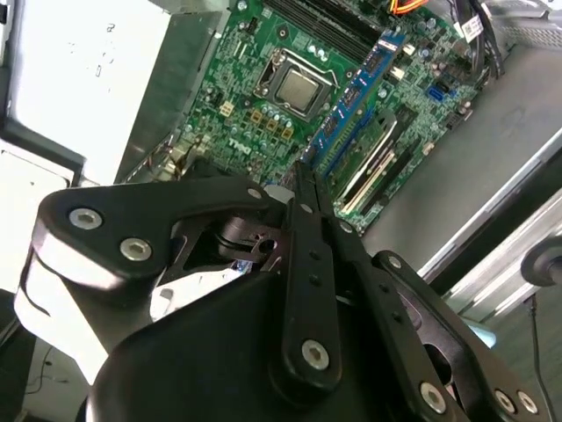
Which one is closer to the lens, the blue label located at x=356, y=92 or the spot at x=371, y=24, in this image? the blue label located at x=356, y=92
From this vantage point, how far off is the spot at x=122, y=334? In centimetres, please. approximately 6.9 centimetres
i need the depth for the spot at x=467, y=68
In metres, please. approximately 0.327 metres
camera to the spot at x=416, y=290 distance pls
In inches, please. approximately 4.4 inches
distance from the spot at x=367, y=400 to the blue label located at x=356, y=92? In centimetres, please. approximately 13.9 centimetres
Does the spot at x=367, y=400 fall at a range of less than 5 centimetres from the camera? no
